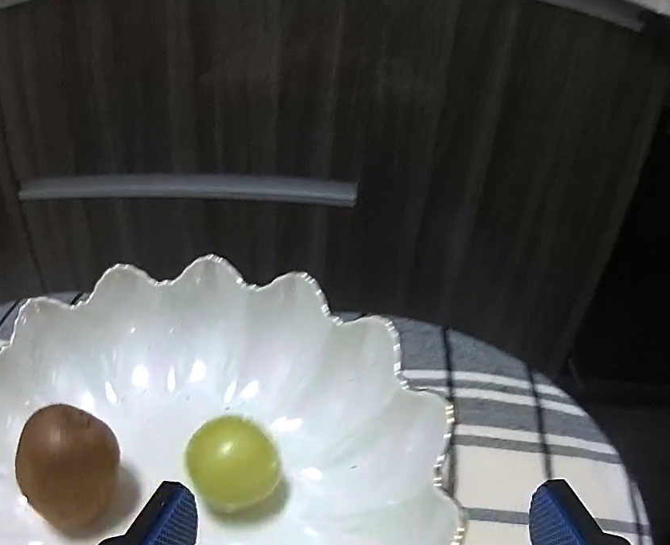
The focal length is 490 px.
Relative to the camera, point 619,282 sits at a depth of 660 mm.
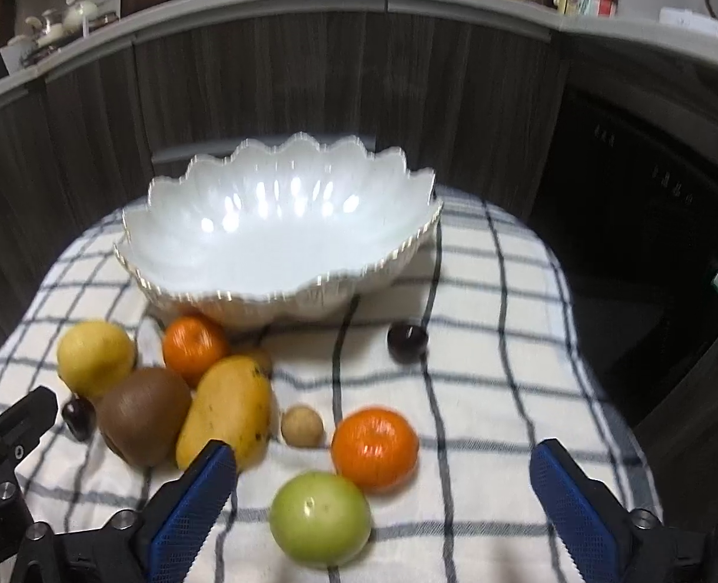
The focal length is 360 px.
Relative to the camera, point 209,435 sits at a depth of 169 mm.
